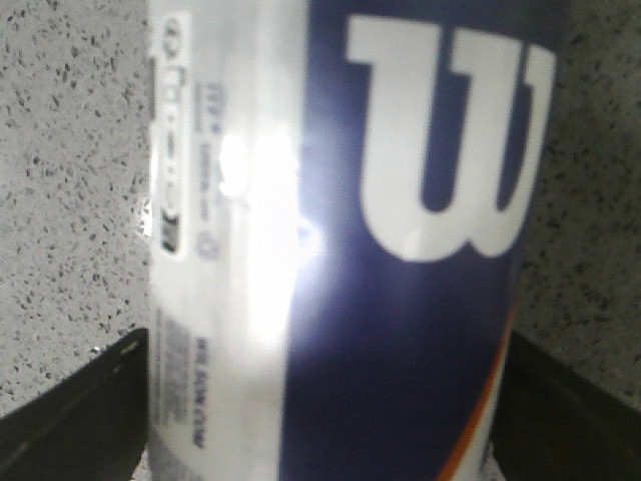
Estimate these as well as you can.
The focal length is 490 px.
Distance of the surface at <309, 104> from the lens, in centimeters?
Estimated at 6.0 cm.
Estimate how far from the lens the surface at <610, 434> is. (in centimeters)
I'd say 7.1 cm.
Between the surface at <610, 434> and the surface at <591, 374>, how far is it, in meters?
Approximately 0.074 m.
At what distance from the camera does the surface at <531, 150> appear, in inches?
I'd estimate 2.8 in.
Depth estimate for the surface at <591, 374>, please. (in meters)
Roughly 0.137 m from the viewpoint.
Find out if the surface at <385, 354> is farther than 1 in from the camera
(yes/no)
yes
